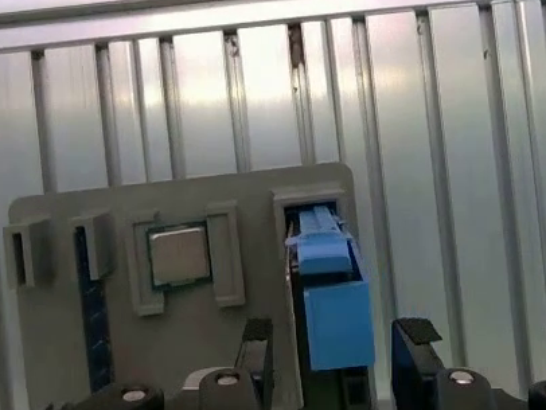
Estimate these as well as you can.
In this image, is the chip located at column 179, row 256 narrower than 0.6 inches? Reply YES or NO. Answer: NO
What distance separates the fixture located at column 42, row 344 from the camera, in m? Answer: It's about 0.316 meters away.
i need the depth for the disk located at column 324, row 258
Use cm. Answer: Roughly 16.6 centimeters.
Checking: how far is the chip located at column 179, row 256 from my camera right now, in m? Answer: It's roughly 0.308 meters from the lens.
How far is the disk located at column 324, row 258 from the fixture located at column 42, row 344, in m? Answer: About 0.237 meters, straight-line.
